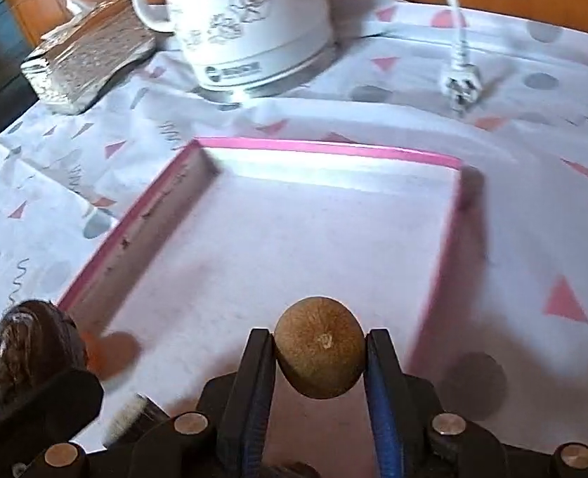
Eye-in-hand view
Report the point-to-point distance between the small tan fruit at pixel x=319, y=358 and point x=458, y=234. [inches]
roughly 5.4 in

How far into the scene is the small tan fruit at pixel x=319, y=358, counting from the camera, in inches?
roughly 4.2 in

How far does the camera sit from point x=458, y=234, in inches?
roughly 8.5 in

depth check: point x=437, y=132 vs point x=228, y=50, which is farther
point x=228, y=50

